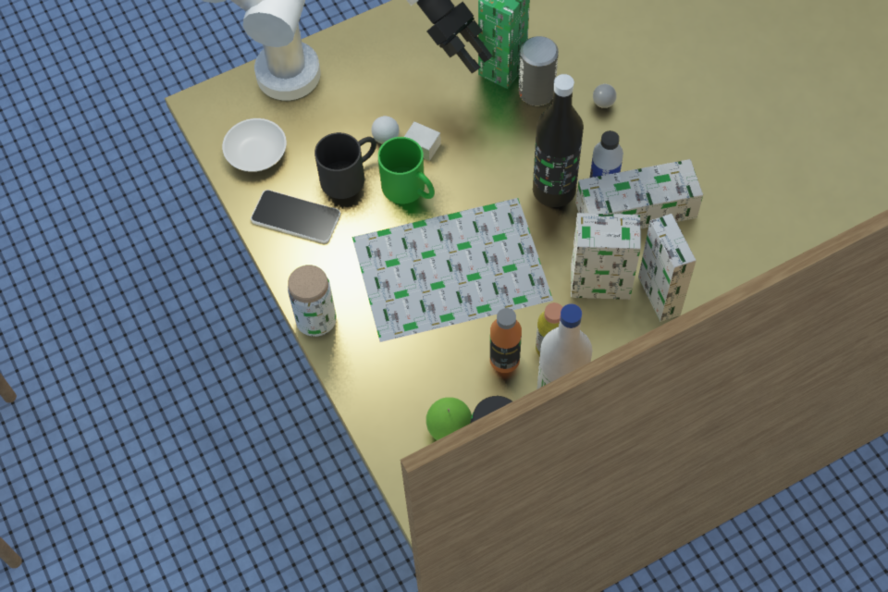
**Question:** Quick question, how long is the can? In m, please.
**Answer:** 0.13 m.

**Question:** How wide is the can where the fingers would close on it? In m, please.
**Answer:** 0.06 m.

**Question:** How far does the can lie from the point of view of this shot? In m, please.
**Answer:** 2.33 m.

